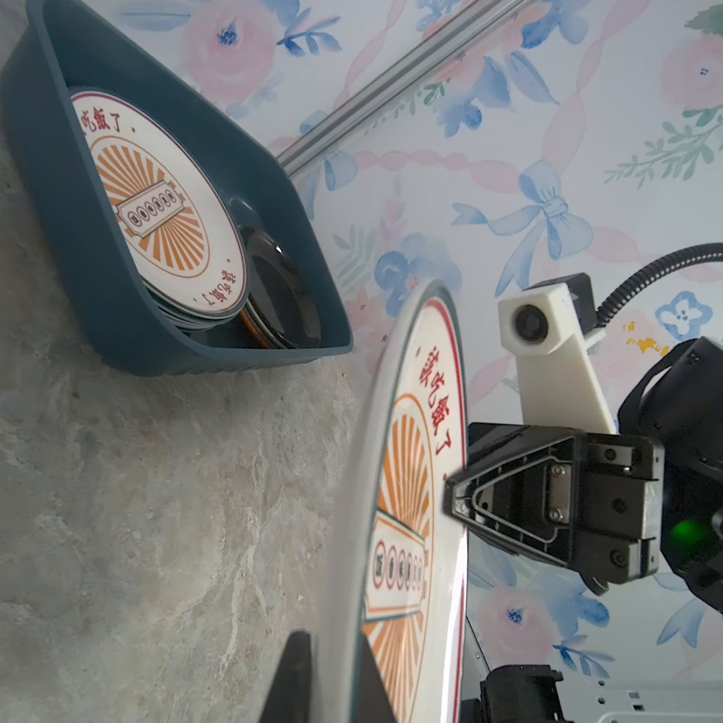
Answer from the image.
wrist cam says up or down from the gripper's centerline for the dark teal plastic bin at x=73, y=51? up
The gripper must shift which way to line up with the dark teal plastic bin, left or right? left
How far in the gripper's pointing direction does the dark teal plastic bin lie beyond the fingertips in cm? 32.0cm
